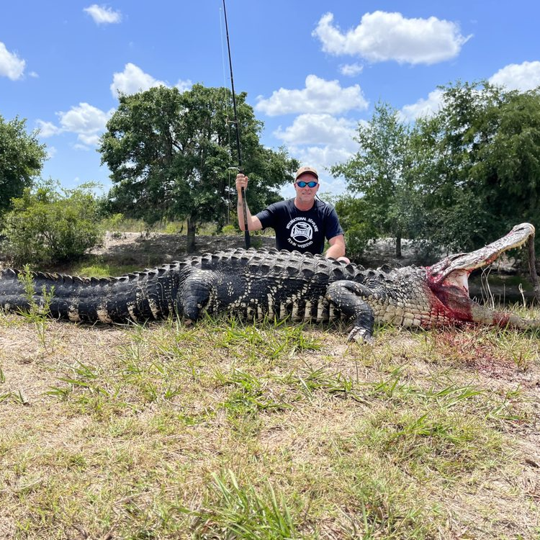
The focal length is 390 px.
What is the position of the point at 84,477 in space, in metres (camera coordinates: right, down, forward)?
(-0.96, 1.08, 2.02)

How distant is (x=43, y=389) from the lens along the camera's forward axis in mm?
2916

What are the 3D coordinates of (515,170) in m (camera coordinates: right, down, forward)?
(7.09, -2.88, 11.22)

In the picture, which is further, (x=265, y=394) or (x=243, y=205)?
(x=243, y=205)

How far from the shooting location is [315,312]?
13.9ft

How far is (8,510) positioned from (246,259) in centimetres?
301

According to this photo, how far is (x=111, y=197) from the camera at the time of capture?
17625mm

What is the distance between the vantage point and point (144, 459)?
214 cm

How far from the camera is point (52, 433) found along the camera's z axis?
94.3 inches

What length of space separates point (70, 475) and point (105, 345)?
1.87 meters

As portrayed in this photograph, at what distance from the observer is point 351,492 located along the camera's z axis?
1.92 m

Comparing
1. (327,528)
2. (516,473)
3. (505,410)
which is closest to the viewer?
(327,528)

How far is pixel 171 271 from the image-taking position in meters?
4.44

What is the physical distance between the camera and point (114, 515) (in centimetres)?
181

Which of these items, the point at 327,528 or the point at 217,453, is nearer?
the point at 327,528

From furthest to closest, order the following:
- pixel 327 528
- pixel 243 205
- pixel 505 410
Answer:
pixel 243 205 > pixel 505 410 > pixel 327 528

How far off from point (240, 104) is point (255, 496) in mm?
18130

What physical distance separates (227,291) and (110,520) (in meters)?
2.64

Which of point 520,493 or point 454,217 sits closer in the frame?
point 520,493

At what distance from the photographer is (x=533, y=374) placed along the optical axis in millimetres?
3299

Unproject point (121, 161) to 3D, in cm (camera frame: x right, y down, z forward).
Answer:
(-678, -494, 1773)

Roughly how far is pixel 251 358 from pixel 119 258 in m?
15.4

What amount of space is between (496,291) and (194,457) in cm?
1293
